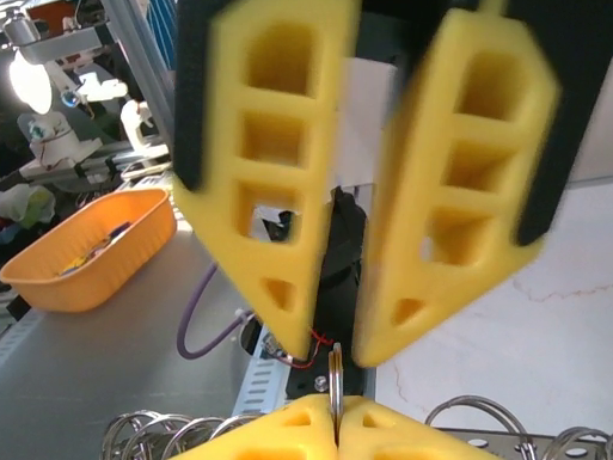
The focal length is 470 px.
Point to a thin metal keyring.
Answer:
(335, 378)

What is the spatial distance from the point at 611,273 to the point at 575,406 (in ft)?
0.556

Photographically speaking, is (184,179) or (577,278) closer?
(184,179)

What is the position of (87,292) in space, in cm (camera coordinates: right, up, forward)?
(-27.9, -8.0, 61.1)

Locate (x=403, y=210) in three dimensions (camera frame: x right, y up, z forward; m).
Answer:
(0.016, 0.003, 0.077)

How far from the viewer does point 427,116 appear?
0.071 m

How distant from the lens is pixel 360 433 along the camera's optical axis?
7.3 cm

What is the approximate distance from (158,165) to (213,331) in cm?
59.5

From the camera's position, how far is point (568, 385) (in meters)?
0.348

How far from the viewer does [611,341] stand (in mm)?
372

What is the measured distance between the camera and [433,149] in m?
0.073

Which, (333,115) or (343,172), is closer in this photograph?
(333,115)

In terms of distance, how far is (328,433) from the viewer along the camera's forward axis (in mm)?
73

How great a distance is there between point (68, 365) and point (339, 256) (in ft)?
1.171

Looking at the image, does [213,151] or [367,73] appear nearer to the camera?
[213,151]

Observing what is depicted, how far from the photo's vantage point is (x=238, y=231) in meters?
0.078

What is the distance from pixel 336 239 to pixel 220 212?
31.9cm

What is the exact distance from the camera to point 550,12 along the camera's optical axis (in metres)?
0.067
